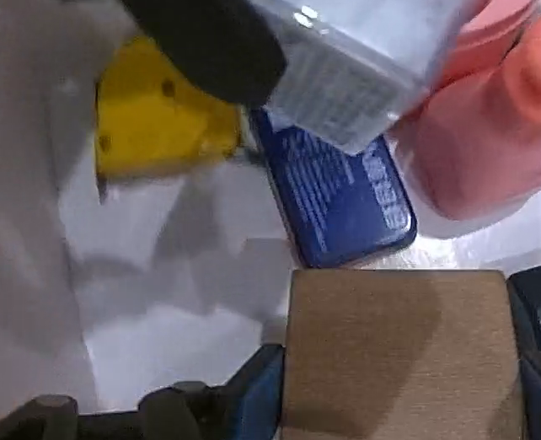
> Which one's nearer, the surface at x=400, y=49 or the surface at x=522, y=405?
the surface at x=400, y=49
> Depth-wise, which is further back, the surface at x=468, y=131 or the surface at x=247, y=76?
the surface at x=468, y=131
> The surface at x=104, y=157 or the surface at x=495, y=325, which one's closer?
the surface at x=495, y=325
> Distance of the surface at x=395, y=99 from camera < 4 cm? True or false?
false
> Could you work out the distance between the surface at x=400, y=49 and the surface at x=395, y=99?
0.6 cm
